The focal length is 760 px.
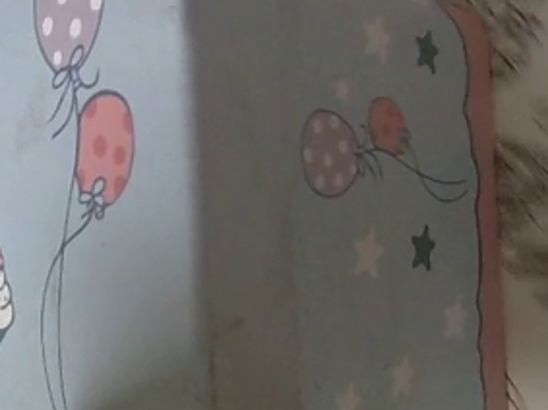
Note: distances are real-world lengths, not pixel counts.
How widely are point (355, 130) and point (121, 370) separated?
0.04 meters

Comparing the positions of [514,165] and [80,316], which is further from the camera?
[514,165]

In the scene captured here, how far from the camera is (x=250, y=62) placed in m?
0.08

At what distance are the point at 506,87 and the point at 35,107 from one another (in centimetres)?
8.1

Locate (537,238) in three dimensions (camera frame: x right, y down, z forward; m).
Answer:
(0.043, 0.006, 0.131)

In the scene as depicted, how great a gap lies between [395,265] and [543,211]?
35mm

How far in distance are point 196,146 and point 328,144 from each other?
0.03 metres

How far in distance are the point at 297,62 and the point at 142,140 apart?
2.6 centimetres

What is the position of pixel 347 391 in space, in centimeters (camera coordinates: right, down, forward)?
(0.9, 2.4, 9.9)

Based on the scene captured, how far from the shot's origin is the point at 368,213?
105 mm

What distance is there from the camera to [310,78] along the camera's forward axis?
0.320 ft

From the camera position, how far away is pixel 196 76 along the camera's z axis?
77 mm

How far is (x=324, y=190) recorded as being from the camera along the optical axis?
9.8 centimetres

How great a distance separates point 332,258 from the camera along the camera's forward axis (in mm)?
99

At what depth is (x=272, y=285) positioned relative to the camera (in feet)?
0.27

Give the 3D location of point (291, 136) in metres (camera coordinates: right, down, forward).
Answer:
(0.002, -0.008, 0.085)

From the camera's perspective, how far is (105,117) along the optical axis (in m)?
0.08

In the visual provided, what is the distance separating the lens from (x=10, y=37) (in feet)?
0.32

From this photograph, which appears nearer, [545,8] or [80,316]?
[80,316]
